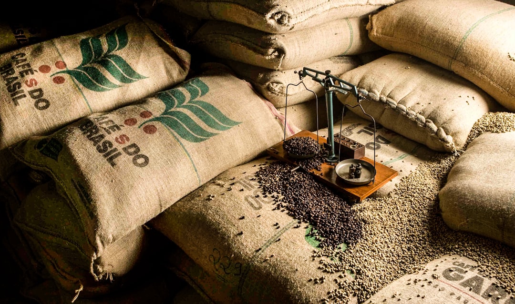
Tell me how long the metal scale pan @ <364, 172> is, end to end.
12cm

From end to end, how long is the balance scale @ <339, 143>?
42cm

Find the depth of the balance scale @ <339, 143>.
177cm

